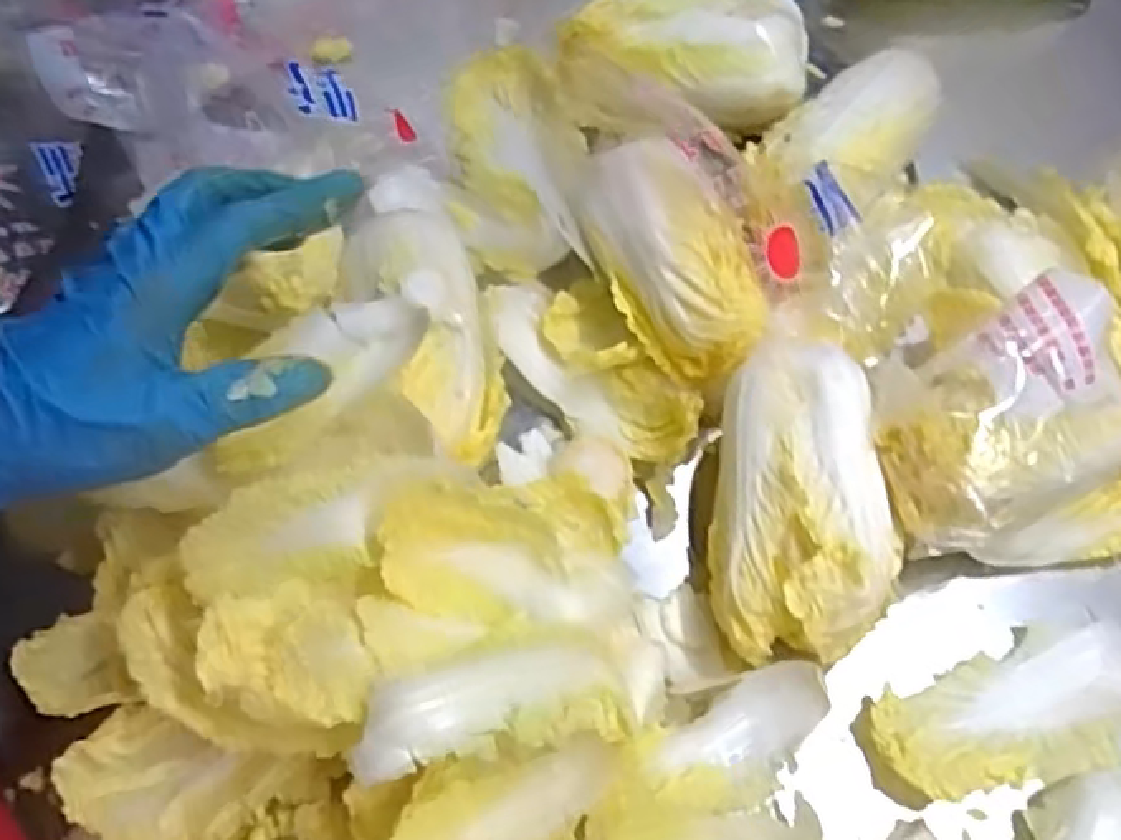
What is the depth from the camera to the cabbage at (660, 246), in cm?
49.3
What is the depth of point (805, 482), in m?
0.412
